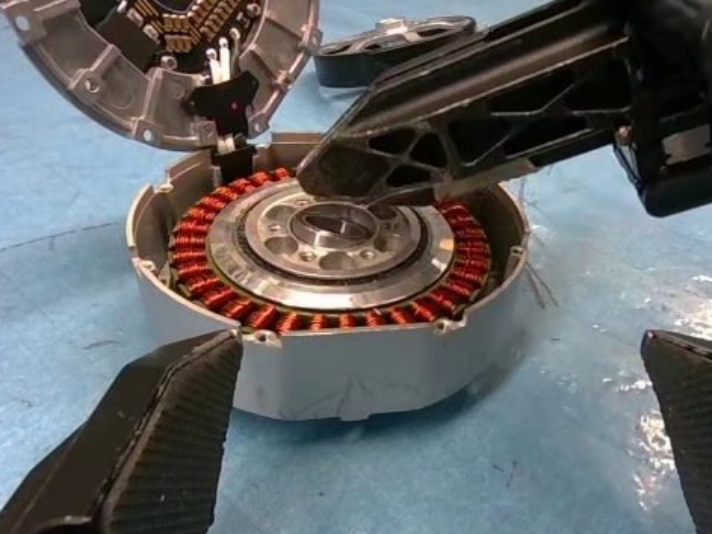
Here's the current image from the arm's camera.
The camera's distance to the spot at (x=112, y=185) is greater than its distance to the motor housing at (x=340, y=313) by 8.5 centimeters.
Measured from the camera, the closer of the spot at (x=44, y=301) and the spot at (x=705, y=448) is the spot at (x=705, y=448).
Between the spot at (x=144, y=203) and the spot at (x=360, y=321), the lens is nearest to the spot at (x=360, y=321).
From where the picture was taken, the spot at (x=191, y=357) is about 8.7 centimeters away.
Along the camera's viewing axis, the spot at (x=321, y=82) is 30.8 centimeters out.
